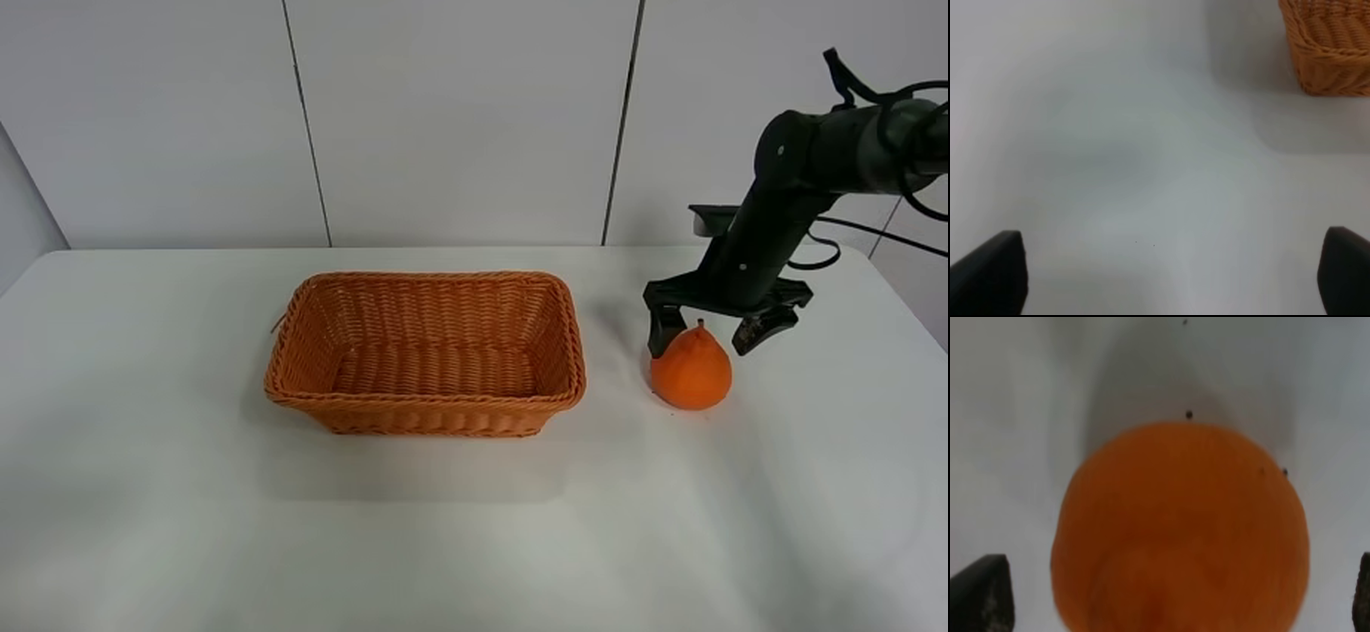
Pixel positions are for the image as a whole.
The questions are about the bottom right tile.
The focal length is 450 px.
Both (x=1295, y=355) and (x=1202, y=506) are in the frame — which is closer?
(x=1202, y=506)

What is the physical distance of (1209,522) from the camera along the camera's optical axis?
118mm

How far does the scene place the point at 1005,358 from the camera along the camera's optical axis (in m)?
0.17

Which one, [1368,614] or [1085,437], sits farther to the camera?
[1085,437]

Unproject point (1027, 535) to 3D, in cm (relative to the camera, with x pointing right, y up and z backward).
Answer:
(-5.3, -2.5, -18.5)

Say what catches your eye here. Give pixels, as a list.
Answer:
- orange (1179, 536)

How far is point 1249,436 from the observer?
0.17 metres

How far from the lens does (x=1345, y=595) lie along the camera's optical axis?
180mm

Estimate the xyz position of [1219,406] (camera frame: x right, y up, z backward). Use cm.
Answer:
(2.1, 2.4, -16.3)

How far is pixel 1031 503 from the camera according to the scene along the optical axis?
0.18 metres

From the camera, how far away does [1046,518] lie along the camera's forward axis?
0.598ft

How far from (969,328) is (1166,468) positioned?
3.69 inches

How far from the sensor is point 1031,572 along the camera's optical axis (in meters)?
0.19

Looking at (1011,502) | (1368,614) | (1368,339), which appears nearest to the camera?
(1368,614)

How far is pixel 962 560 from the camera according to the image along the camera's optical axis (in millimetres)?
191

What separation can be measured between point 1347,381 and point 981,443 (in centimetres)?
13.6
